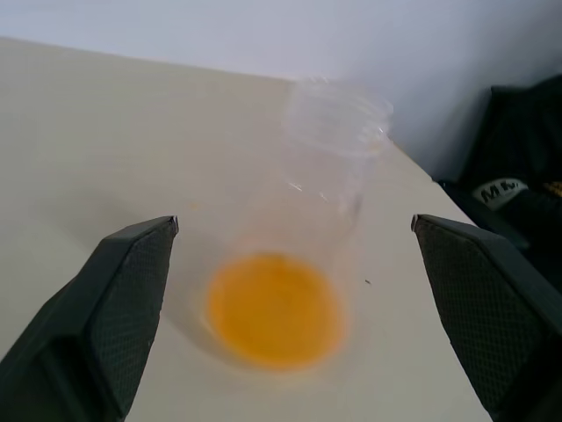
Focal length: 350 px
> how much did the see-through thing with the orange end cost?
Can't tell from the photo
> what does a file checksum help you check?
It helps you check that a file hasn't been changed or corrupted.
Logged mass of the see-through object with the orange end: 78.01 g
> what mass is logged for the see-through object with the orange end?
Its logged mass is 78.01 g.
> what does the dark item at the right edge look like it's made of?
It looks like some kind of fabric.
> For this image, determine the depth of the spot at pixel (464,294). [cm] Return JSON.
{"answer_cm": 7.5}
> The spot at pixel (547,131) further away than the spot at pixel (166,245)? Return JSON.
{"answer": true}
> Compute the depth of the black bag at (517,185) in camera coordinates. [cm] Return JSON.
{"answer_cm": 85.8}
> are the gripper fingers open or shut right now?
open
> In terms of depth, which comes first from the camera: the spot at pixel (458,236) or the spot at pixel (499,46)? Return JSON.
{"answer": "spot at pixel (458,236)"}
